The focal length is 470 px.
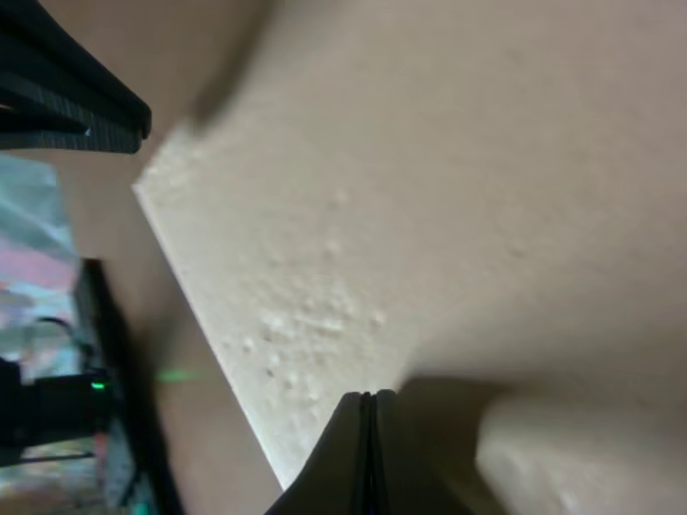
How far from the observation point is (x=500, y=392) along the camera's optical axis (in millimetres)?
87

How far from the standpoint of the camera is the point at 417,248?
10.7cm

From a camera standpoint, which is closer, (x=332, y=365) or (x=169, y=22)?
(x=332, y=365)

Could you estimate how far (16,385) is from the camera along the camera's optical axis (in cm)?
42.9

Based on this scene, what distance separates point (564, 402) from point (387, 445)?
0.04 meters

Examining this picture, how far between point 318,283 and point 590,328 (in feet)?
0.22

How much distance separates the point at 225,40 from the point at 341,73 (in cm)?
32.5

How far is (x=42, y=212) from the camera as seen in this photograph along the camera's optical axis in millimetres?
913

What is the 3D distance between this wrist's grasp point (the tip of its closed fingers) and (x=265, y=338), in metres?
0.05

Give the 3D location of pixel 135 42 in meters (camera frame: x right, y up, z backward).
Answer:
(-0.252, 0.262, -0.575)

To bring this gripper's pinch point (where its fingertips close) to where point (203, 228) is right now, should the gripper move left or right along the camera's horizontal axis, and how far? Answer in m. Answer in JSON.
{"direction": "left", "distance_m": 0.053}

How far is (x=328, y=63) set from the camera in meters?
0.14

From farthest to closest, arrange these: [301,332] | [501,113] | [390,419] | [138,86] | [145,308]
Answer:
[138,86] → [145,308] → [301,332] → [501,113] → [390,419]

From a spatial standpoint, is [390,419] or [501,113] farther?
[501,113]

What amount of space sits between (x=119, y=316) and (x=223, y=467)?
0.851 ft

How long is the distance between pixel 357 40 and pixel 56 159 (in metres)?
0.84

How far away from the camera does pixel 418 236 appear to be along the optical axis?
0.352ft

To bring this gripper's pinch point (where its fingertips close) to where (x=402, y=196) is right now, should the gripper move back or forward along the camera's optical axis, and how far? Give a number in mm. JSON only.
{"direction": "forward", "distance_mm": 18}

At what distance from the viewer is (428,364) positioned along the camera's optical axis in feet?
0.32

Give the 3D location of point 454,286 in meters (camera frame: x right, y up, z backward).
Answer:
(0.024, -0.006, -0.098)

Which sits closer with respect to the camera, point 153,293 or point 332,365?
point 332,365

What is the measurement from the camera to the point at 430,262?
0.10m

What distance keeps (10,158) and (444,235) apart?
0.93 meters

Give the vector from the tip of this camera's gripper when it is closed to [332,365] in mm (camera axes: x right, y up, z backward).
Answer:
(-8, 8, -19)

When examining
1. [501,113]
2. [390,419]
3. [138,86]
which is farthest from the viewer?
[138,86]

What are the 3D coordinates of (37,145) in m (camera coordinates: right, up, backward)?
(-0.102, 0.038, -0.161)

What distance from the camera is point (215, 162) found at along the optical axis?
16.4 cm
